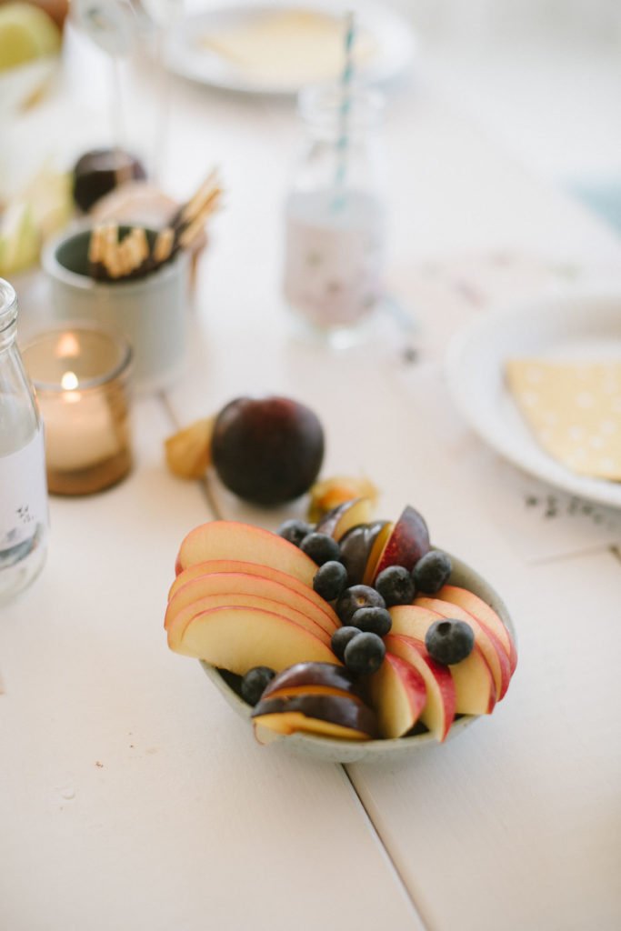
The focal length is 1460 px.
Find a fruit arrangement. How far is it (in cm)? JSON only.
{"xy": [340, 626], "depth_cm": 59.5}
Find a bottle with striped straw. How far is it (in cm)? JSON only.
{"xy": [336, 207], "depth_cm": 81.6}
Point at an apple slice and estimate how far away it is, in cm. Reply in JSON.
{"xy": [245, 587], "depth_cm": 58.2}
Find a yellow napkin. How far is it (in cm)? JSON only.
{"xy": [285, 45], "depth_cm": 116.5}
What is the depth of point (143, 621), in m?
0.652
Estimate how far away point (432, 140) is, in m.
1.092
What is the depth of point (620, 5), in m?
1.617
